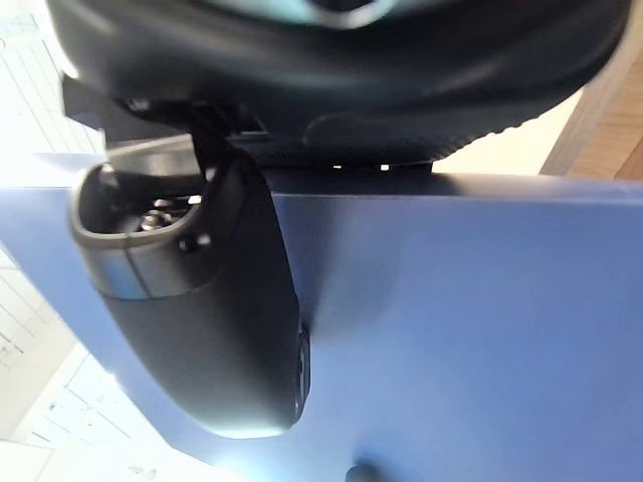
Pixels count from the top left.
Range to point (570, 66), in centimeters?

Roughly 4 cm from the viewpoint.

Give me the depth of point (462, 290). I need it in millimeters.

Depth: 106 mm.

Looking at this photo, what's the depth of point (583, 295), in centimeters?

Around 10 cm.

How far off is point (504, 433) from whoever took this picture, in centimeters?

Approximately 14 cm.

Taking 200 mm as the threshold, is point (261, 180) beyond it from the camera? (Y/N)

N

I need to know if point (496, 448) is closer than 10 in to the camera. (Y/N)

Y

